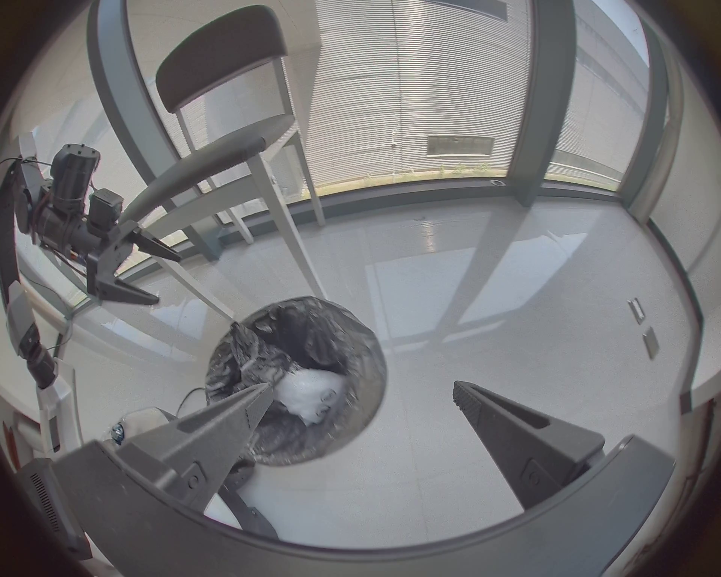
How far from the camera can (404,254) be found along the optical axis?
64.0cm

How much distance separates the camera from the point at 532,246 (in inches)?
23.22

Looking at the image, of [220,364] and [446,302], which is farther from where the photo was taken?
[446,302]

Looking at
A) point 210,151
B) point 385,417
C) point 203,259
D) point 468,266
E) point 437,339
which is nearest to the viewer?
point 210,151

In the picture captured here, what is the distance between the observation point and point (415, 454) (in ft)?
1.075

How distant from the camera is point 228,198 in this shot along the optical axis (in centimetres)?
27.2

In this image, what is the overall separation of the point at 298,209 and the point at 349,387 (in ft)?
2.429

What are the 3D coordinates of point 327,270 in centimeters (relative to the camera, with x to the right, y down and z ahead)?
(-10.8, -5.9, 64.1)

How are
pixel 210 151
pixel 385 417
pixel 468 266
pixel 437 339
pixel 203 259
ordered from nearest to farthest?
pixel 210 151
pixel 385 417
pixel 437 339
pixel 468 266
pixel 203 259

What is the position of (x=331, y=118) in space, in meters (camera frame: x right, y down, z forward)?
(-0.102, -0.599, 0.546)

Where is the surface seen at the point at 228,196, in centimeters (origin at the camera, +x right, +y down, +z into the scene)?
(-21.9, -15.3, 26.8)

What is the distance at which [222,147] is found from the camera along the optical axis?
0.213 m

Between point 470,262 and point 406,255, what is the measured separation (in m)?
0.216

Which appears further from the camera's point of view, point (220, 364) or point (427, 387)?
point (427, 387)

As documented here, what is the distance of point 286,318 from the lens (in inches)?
11.42

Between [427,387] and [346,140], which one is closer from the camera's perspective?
[427,387]

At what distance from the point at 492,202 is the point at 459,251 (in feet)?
1.366

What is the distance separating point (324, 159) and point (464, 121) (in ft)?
1.940

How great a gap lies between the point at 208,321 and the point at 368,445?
0.644 meters

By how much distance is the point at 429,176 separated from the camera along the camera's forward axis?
0.776 m

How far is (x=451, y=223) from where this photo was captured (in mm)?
702

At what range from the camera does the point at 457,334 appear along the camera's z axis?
466mm

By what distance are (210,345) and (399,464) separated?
63.8cm
